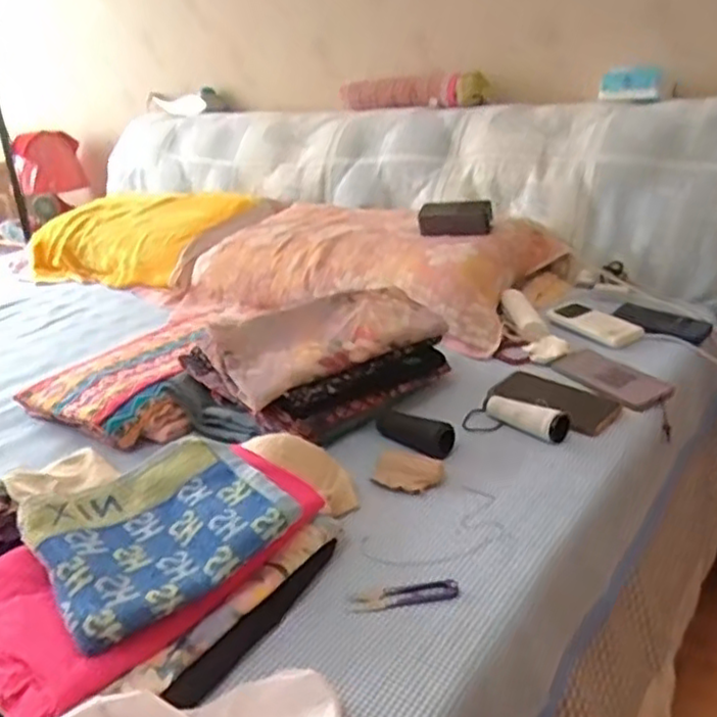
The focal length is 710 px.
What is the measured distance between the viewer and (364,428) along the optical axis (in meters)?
0.928

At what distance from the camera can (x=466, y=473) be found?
80.5 cm

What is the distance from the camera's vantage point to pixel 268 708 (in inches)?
21.07

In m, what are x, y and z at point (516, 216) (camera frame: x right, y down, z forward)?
(0.304, -0.274, 1.363)

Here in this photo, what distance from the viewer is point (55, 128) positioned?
8.286 feet

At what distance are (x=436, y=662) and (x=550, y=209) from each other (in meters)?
0.955

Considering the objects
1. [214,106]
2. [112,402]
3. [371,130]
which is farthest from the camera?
[214,106]

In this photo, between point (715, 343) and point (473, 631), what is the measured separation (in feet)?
2.320

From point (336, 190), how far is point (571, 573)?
47.12 inches

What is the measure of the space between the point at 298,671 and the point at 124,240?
1283 millimetres

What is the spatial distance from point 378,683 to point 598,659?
0.330 meters

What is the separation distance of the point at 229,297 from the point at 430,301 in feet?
1.466

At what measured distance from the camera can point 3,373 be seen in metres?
1.203

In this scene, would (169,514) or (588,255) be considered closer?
(169,514)

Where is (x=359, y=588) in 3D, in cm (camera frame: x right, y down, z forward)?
(0.0, 21.8, 67.0)

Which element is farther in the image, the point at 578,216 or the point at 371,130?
the point at 371,130

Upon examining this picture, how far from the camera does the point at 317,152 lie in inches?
66.60

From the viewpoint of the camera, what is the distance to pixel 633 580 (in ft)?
2.852

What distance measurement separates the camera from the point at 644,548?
0.909m

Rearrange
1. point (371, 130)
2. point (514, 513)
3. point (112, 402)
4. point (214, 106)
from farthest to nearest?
1. point (214, 106)
2. point (371, 130)
3. point (112, 402)
4. point (514, 513)

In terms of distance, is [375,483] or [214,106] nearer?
[375,483]

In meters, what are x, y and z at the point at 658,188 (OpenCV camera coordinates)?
(0.544, -0.309, 1.286)

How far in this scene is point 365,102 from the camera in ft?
5.872
